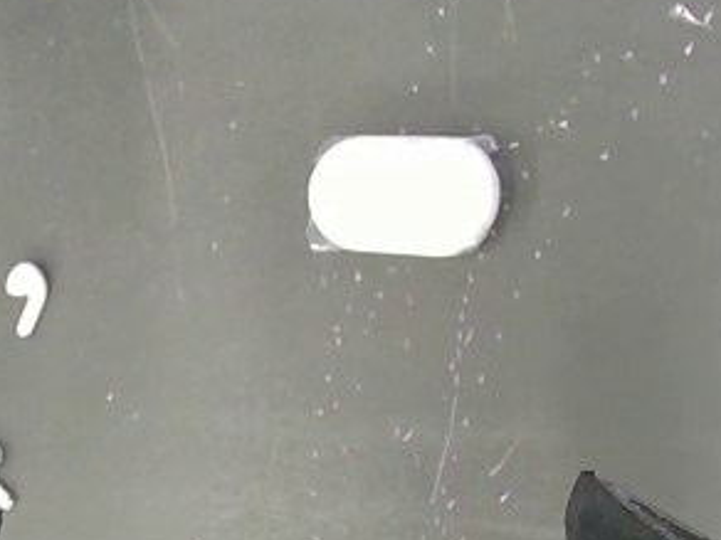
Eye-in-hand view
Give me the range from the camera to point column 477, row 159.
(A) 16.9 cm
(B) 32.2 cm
B
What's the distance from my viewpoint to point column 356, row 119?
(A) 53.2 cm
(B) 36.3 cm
B
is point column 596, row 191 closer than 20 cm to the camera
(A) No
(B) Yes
A
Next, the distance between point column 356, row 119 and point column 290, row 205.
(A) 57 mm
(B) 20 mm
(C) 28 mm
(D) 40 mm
D
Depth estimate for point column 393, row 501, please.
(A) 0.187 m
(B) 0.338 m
B
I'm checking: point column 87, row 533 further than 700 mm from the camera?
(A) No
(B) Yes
A
